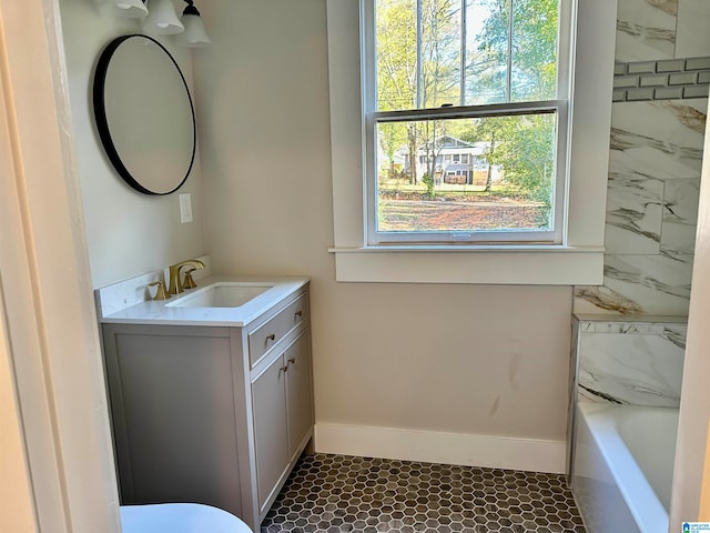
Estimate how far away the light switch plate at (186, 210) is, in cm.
221.1
